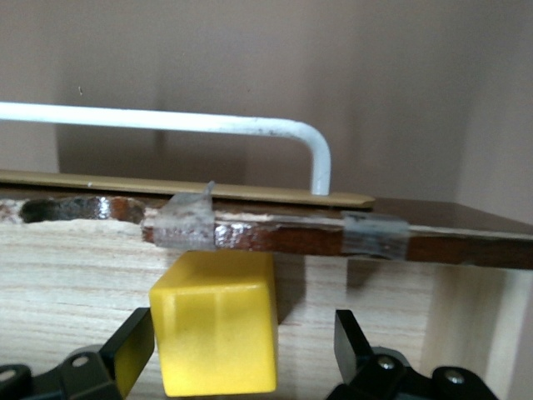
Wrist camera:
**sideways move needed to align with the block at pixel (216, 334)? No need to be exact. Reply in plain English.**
Measured sideways from the fingers, the position of the block at pixel (216, 334) is 10mm left.

